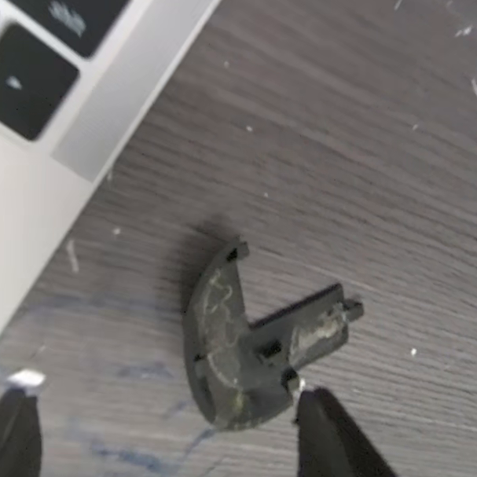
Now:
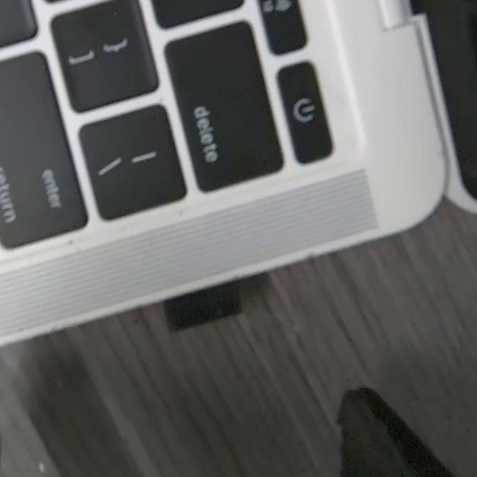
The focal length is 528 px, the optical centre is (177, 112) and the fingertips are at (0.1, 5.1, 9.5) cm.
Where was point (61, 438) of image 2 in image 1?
[251, 99]
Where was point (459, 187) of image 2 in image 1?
out of view
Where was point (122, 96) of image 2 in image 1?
out of view
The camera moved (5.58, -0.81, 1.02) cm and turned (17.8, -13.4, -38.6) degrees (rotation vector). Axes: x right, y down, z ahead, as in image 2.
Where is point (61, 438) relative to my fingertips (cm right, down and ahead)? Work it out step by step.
Match in image 1: (251, 99)
Lens distortion: small
Corrected for the turn = (251, 99) rotated by (-17.8, 13.4, 38.6) degrees = (316, 360)
Parallax in x = 316 - 61 = 255 px
Pixels from centre = 316 - 177 = 139 px
Depth = (focal length × move right - pixels from centre × move ahead) / parallax = (528 × 5.58 - 139 × 1.02) / 255 = (2946.24 - 141.78) / 255 = 2804.46 / 255 = 11.0 cm
Right of the camera ≈ -2.4 cm
Down from the camera ≈ 6.3 cm
Offset = (right, down, depth) - fingertips = (-2.4, 6.3, 11.0) - (0.1, 5.1, 9.5) = (-2.5, 1.2, 1.5) cm
Between the fingers? maybe
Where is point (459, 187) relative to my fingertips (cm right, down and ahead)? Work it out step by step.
Match in image 1: out of view, so can't triangulate
Depth ≈ 9.3 cm
Right of the camera = (x - centre x) × depth / focal length = (459 - 177) × 9.3 / 528 = 5.0 cm
Down from the camera = (y - centre y) × depth / focal length = (187 - 112) × 9.3 / 528 = 1.3 cm
Offset = (right, down, depth) - fingertips = (5.0, 1.3, 9.3) - (0.1, 5.1, 9.5) = (4.9, -3.8, -0.2) cm
Between the fingers? no
